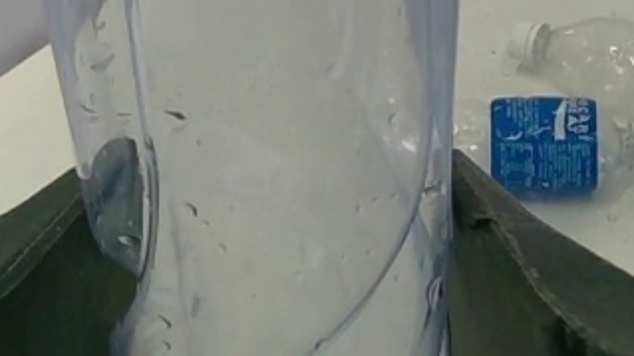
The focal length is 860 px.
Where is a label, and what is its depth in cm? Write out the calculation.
Location: (543, 128)
Endpoints: (489, 147), (597, 147)
Size in pixels = 597 - 489 = 108 px
True size ~ 7.0 cm
Depth = focal length * true size / size in pixels = 860 * 7.0 / 108 = 55.7 cm
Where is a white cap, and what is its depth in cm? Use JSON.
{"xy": [525, 44], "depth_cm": 67.6}
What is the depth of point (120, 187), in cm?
9.7
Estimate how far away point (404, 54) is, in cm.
9.5
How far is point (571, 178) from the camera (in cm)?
56.6
